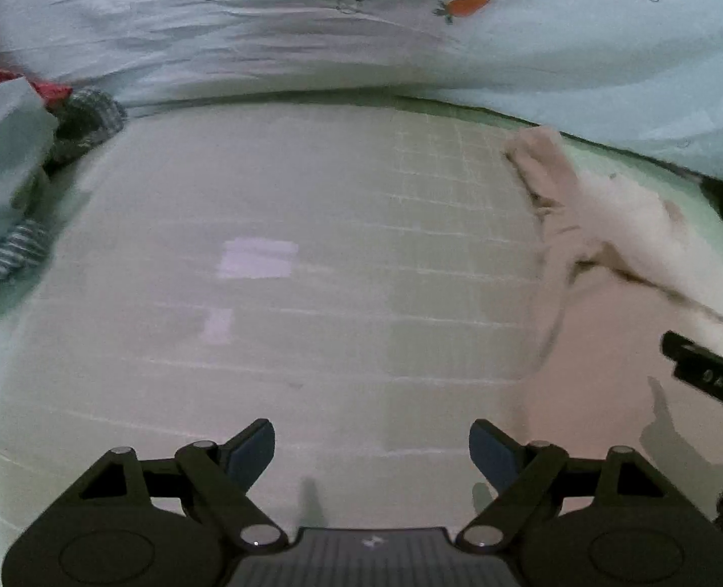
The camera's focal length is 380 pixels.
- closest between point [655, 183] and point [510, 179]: point [510, 179]
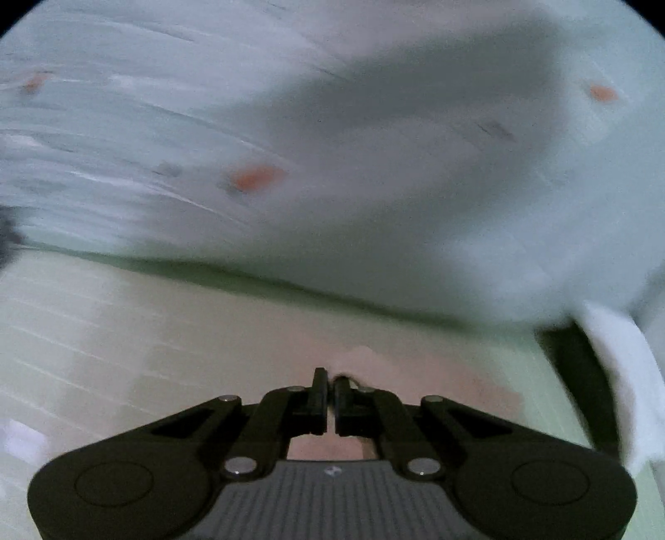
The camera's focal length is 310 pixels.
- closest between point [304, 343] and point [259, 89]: point [259, 89]
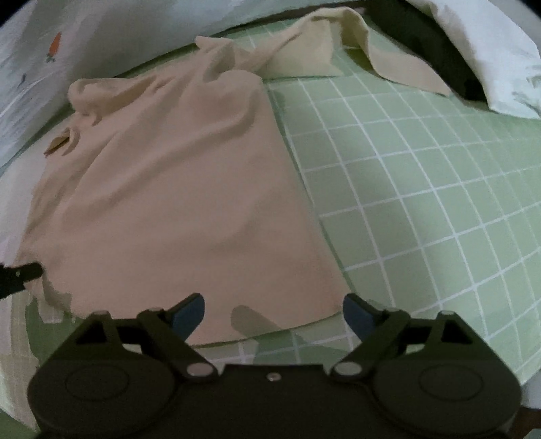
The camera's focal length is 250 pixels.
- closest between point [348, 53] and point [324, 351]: point [324, 351]
